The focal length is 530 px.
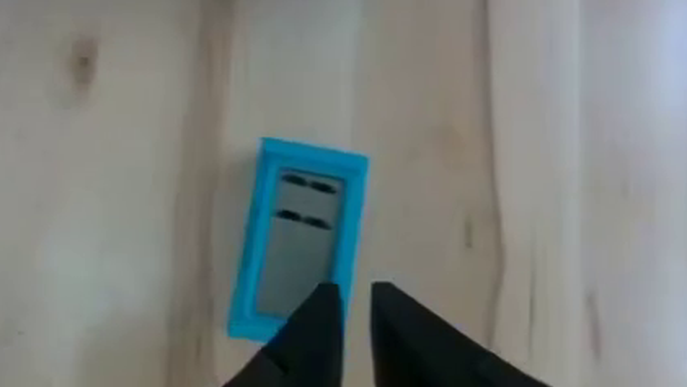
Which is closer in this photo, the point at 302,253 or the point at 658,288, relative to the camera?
the point at 302,253

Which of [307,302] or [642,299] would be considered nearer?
[307,302]

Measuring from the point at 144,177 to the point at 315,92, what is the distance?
0.066m

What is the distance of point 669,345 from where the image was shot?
0.653ft

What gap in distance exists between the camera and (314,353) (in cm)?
7.2

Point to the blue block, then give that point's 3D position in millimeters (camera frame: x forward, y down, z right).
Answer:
[301, 234], at (168, 13, -14)

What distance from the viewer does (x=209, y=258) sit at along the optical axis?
0.174 m

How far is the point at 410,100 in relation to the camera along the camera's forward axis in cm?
19.8

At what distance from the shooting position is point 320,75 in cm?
19.3

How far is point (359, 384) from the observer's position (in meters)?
0.176

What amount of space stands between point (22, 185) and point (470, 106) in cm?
15.8

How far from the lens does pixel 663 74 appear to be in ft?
0.723

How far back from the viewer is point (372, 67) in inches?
7.76

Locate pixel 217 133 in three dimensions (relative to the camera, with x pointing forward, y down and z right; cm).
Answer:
(18.2, -2.1, -4.3)

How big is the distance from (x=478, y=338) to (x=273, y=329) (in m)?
0.074

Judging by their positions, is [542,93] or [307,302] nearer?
[307,302]

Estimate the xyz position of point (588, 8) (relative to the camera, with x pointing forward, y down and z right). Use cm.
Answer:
(21.9, -7.3, 9.7)

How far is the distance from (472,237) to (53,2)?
167mm
